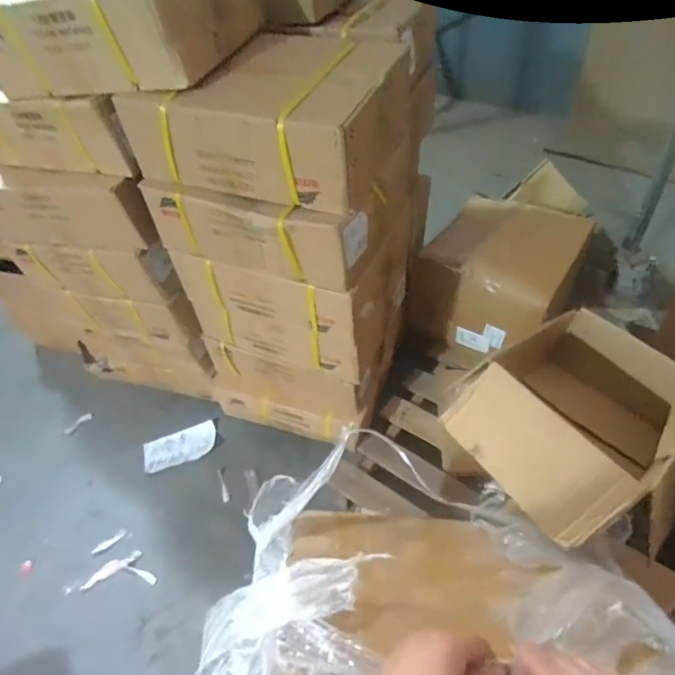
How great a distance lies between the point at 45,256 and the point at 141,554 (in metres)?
0.82

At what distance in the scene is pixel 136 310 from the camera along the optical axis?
1289 mm

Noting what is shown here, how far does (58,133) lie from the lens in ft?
3.29

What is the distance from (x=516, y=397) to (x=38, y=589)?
4.368ft

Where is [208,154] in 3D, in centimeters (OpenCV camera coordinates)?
(-23.5, -33.2, 89.5)

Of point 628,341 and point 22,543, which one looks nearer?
point 628,341

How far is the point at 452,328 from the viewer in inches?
58.25

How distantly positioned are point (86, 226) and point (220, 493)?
2.628 feet

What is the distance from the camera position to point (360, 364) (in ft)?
3.88

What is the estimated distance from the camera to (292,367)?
4.208 ft

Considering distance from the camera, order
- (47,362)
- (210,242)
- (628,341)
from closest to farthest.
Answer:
1. (628,341)
2. (210,242)
3. (47,362)

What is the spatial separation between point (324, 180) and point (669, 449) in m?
0.65

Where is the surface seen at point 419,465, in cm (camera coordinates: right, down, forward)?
(22.7, 35.5, 136.8)

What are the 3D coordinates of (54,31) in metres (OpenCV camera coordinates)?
(-0.497, -0.537, 0.867)

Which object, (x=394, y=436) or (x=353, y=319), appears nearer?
(x=353, y=319)

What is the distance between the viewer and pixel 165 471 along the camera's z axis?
150.6 cm

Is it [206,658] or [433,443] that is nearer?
[206,658]

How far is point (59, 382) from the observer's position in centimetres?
169.7

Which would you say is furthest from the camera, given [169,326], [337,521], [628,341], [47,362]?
[47,362]

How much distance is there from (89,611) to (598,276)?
193.7cm

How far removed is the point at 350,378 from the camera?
3.873ft

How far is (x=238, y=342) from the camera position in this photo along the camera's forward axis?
1.27 m

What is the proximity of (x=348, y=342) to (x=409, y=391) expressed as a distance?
518 millimetres
